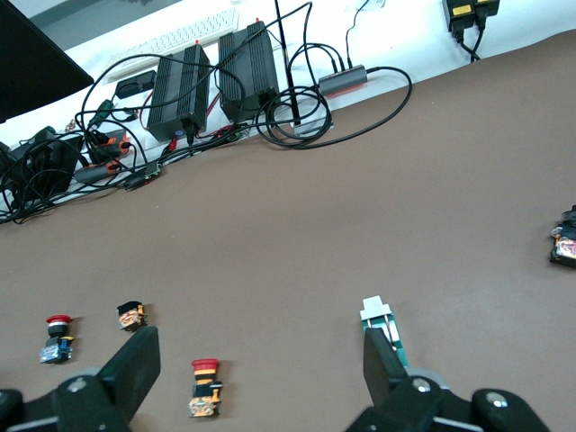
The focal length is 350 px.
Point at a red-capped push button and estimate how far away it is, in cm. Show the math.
Position in the image: (205, 388)
Edge pixels: (193, 387), (220, 389)
Size in the image = sqrt((220 - 193)**2 + (389 - 387)**2) = 27 px
Actual size ~ 3.7 cm
Distance = focal length * actual size / size in the image = 350 * 3.7 / 27 = 48.0 cm
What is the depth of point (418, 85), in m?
0.646
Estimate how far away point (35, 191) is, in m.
0.813
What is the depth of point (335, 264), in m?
0.537
